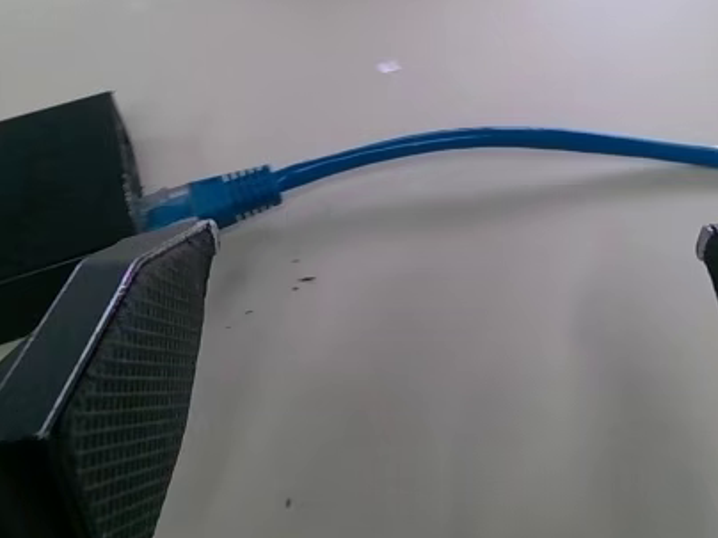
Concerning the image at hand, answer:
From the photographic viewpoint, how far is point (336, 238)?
0.151m

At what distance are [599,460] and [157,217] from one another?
0.318ft

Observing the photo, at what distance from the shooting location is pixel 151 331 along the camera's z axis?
0.077 meters

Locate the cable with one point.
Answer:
(502,142)

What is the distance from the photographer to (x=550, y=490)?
0.373 feet

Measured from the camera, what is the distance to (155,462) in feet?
0.252

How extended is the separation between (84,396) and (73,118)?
0.115 meters

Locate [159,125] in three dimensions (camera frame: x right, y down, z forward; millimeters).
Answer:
(-52, -38, 180)

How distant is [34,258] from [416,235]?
0.250 ft

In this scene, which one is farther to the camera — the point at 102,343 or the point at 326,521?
the point at 326,521

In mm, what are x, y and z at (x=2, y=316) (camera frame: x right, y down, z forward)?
(-70, 9, 137)

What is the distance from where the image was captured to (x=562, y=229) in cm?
14.7

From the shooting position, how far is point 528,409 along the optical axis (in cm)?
12.2

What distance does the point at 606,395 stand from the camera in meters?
0.122

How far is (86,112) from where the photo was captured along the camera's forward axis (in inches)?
6.33

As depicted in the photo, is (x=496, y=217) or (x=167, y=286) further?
(x=496, y=217)

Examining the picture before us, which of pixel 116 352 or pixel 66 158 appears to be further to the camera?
pixel 66 158

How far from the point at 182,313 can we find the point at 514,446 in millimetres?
62
